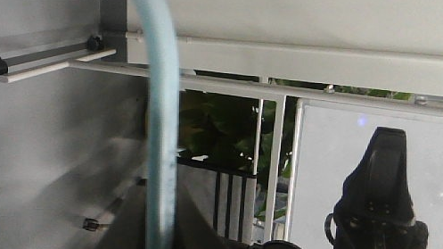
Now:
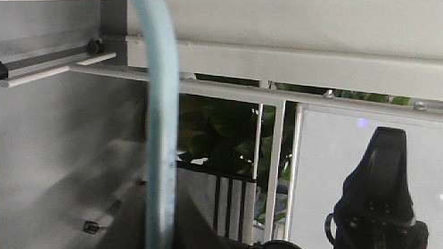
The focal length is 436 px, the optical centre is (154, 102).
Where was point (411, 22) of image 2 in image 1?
[412, 18]
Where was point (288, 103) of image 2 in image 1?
[288, 98]
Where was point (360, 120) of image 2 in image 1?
[361, 115]
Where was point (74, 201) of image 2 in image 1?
[73, 198]
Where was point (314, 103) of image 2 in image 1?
[314, 98]
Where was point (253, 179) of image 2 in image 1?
[253, 175]
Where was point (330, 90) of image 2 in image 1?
[330, 86]
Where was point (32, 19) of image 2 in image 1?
[31, 14]
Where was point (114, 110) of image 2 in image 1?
[114, 107]
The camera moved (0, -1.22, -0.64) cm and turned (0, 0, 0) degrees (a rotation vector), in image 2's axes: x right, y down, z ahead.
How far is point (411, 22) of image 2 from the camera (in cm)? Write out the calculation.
In image 1: (412, 18)
Lens distortion: small
Without the rotation = (412, 18) rotated by (0, 0, 0) degrees = (412, 18)
Parallax in y = 18 - 22 = -4 px, too small to triangulate
Estimated depth ≈ 124.4 cm
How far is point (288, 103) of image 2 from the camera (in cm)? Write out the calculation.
In image 1: (288, 98)
Lens distortion: small
Without the rotation = (288, 98) rotated by (0, 0, 0) degrees = (288, 98)
Parallax in y = 98 - 103 = -5 px, too small to triangulate
Estimated depth ≈ 117.5 cm
